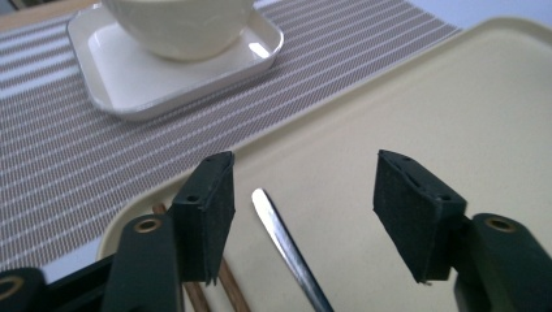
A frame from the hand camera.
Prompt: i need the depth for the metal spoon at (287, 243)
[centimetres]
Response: Roughly 15 cm.

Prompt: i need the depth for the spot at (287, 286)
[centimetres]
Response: Roughly 14 cm.

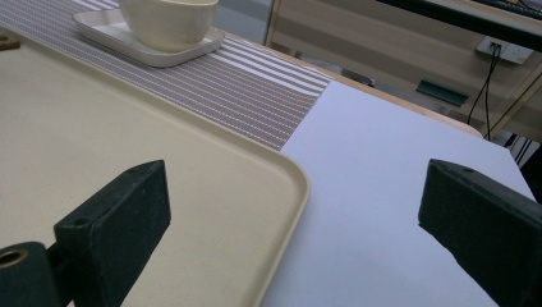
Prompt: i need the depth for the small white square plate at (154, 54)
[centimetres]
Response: Roughly 30 cm.

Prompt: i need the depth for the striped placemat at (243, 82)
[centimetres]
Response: Roughly 34 cm.

